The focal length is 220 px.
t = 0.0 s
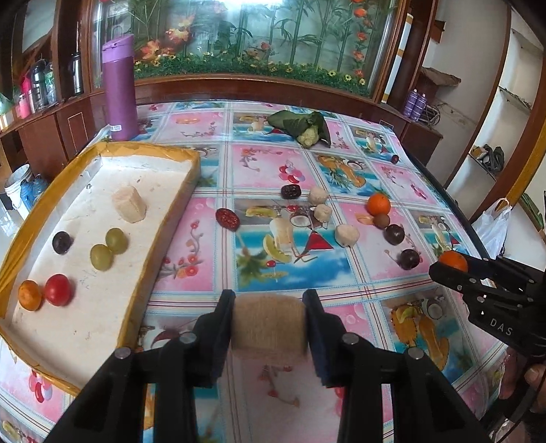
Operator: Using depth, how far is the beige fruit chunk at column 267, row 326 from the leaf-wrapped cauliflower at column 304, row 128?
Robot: 387 mm
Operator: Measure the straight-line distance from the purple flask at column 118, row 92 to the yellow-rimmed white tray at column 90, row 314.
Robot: 376 mm
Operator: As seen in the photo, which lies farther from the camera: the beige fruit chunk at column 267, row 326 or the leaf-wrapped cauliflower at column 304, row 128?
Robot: the leaf-wrapped cauliflower
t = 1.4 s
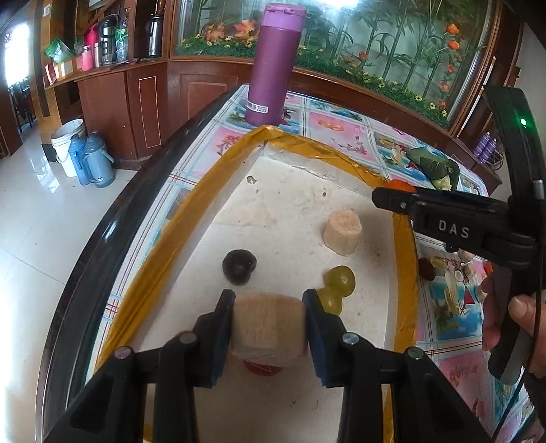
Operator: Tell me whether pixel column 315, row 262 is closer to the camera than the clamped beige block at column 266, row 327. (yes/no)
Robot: no
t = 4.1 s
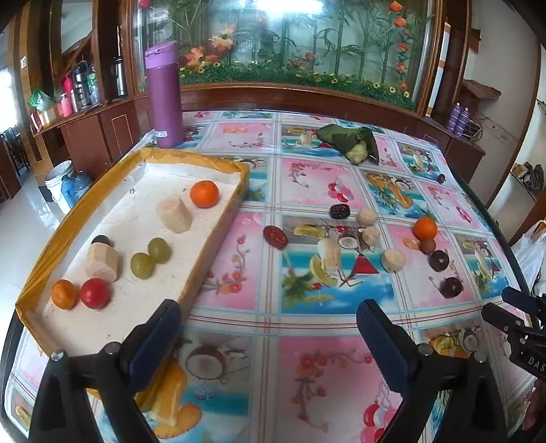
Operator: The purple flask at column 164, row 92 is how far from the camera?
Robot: 331 mm
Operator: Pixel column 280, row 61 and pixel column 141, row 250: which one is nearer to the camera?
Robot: pixel column 141, row 250
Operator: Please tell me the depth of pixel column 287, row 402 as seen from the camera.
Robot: 127 mm
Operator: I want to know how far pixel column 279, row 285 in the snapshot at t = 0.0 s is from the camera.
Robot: 204 mm
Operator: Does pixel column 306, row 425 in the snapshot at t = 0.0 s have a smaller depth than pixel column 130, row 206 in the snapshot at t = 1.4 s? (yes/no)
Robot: yes
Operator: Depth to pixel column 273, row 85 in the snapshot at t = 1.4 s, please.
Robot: 302 mm
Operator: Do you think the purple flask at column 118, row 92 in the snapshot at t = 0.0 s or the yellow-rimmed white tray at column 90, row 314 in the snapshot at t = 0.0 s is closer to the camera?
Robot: the yellow-rimmed white tray
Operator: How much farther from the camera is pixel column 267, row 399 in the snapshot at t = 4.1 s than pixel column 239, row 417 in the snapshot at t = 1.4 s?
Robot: 27 mm
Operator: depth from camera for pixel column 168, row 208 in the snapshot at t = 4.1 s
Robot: 224 mm
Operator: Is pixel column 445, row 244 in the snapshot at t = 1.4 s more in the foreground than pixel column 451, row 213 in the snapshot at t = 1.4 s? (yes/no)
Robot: no
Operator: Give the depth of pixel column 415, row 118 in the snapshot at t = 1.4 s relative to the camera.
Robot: 1023 mm
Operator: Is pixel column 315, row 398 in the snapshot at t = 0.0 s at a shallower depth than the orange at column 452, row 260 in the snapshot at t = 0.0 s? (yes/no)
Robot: yes
